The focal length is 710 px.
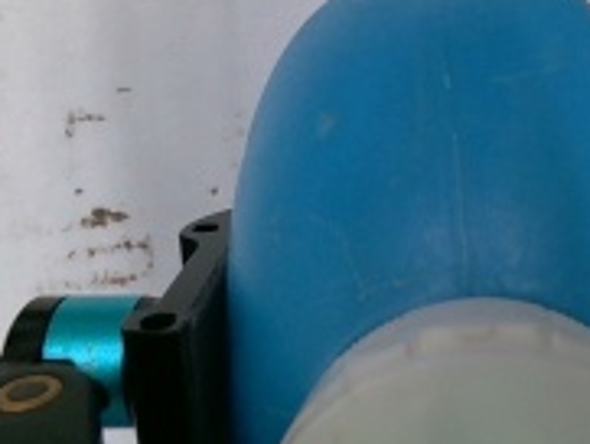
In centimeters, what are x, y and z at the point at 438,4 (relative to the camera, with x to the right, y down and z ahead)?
(1.9, -2.9, 9.2)

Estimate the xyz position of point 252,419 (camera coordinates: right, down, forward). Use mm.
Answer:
(-5, 24, 85)

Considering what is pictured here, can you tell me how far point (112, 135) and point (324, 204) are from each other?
17.6 centimetres

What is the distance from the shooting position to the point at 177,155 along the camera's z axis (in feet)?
0.79

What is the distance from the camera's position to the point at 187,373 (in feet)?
0.27

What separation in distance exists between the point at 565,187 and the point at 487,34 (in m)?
0.02

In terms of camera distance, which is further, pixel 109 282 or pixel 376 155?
pixel 109 282

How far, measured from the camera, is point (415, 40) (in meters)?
0.09

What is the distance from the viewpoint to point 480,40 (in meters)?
0.09

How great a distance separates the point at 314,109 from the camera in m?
0.09

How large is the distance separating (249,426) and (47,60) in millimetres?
194

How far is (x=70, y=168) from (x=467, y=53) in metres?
0.19

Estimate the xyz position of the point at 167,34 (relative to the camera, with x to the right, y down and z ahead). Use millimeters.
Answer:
(-40, -61, 238)

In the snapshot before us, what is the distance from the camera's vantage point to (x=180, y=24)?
0.777 feet

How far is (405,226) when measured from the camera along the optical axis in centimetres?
7.8

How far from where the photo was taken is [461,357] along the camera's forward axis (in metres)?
0.06

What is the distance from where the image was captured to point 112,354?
8.7 centimetres

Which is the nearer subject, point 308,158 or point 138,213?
point 308,158

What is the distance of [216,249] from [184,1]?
151mm

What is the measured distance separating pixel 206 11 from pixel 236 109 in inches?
1.28
